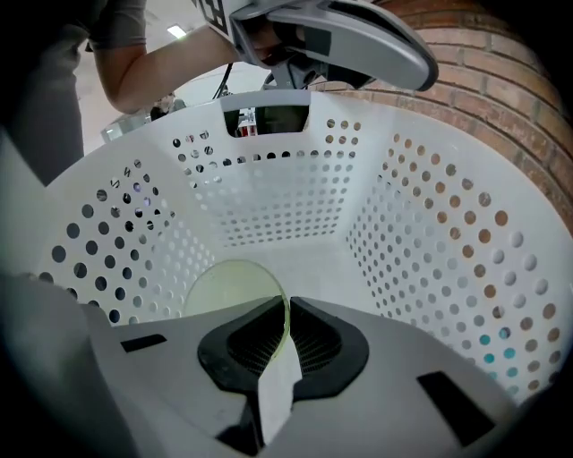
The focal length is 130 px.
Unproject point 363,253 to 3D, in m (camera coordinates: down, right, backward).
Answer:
(0.034, 0.109, -0.178)

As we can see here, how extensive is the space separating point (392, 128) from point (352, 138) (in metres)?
0.043

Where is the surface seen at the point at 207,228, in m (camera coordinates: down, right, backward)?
(-0.002, -0.114, -0.176)

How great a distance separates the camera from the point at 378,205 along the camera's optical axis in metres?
0.141

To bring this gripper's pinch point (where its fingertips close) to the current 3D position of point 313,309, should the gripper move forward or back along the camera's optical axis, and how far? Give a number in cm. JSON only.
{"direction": "back", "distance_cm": 2.3}

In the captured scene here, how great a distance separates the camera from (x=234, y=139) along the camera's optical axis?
11.0cm

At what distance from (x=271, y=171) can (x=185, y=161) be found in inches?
3.65

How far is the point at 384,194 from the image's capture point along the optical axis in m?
0.129

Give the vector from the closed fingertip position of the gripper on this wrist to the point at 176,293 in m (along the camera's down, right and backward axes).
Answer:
(0.019, -0.116, -0.011)

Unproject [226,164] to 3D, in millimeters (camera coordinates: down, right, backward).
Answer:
(-68, -63, -125)

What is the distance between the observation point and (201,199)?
0.485 ft

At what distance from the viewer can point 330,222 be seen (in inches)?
8.24

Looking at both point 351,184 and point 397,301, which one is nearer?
point 397,301

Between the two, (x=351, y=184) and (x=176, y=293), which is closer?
(x=176, y=293)

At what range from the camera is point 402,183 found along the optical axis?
0.103 metres

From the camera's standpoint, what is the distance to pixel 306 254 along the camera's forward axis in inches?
8.93

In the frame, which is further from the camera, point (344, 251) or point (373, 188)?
point (344, 251)

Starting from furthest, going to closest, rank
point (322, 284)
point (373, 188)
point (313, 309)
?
point (322, 284) → point (373, 188) → point (313, 309)

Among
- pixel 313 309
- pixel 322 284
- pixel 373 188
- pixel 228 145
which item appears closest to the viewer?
pixel 313 309

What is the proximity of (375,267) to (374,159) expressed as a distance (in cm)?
13.3

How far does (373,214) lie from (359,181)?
0.149 ft

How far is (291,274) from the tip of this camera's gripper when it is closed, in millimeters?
109

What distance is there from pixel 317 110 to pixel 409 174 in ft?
0.341

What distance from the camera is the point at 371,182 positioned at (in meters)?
0.145

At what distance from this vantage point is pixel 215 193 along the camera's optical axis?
0.146m

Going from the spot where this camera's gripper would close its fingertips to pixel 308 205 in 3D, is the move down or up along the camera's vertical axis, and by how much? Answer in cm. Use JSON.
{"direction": "up", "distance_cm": 8.6}

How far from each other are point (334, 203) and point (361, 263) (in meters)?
0.098
